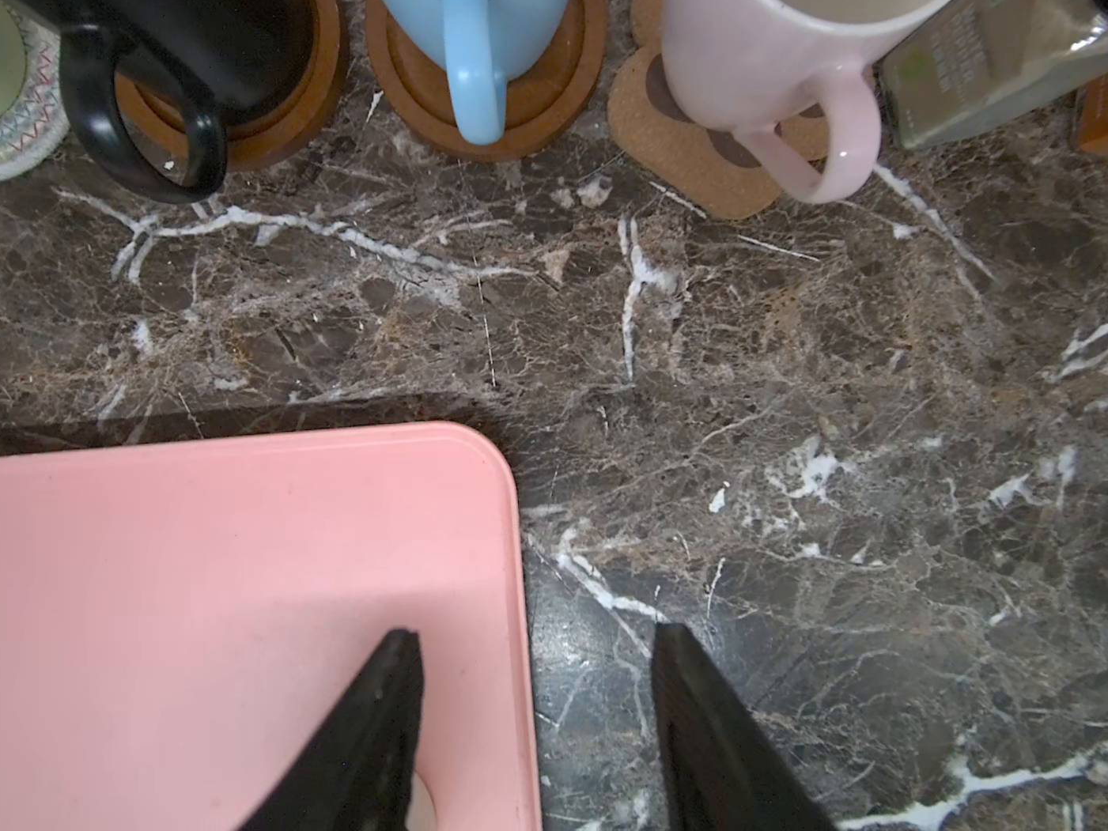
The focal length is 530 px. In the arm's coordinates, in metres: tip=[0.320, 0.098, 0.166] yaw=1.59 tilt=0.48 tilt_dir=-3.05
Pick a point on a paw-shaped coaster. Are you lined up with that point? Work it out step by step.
Paw-shaped coaster: at (691, 137)
Spot straight below the gripper: (543, 473)
Error right in the image ≈ 0.068 m
Error up in the image ≈ 0.144 m
Image right, in the arm's axes = (cos(yaw), sin(yaw)) = (cos(1.59), sin(1.59)) = (-0.019, 1.000)
Image up, in the arm's axes = (-sin(yaw), cos(yaw)) = (-1.000, -0.019)
Move = error right * image right + error up * image up = 0.068 * (-0.019, 1.000) + 0.144 * (-1.000, -0.019) = (-0.145, 0.065) m
Goal = tip + move = (0.320, 0.098) + (-0.145, 0.065) = (0.175, 0.163) m
Length of the move = sqrt((-0.145)^2 + 0.065^2) = 0.159 m
Lined up (within 0.02 m)? 0.159 >= 0.02, so no
